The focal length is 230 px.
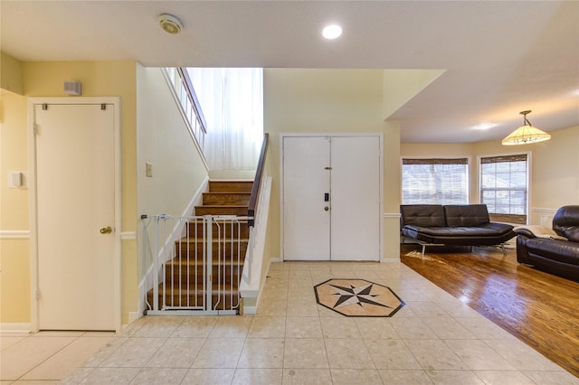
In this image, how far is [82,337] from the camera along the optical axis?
2.01 m

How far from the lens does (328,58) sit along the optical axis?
6.75 ft

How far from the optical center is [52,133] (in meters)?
2.05

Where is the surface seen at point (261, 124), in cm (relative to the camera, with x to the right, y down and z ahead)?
(-50, -124, 413)

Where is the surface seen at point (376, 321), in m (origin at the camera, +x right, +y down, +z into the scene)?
(0.79, 1.16, 2.05)

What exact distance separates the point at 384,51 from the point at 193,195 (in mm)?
2896

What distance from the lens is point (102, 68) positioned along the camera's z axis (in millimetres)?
2088

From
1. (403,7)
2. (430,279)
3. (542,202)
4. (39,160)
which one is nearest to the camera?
(403,7)

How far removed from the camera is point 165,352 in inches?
65.8

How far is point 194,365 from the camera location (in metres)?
1.55

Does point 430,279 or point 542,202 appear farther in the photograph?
point 542,202

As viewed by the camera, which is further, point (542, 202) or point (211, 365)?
point (542, 202)

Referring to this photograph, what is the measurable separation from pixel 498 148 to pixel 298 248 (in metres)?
5.06

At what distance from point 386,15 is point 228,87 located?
3.09 meters

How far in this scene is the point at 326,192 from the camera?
3.71 metres

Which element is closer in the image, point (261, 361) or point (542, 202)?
point (261, 361)

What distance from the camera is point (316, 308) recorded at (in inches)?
89.0

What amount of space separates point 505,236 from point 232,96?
5.64 metres

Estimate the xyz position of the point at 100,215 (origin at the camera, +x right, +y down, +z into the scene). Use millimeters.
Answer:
(-1728, 211, 2076)

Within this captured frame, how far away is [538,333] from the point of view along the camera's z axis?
189 cm

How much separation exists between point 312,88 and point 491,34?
239cm

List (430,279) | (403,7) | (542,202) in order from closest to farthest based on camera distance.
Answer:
(403,7) → (430,279) → (542,202)

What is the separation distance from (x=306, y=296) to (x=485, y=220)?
15.1ft
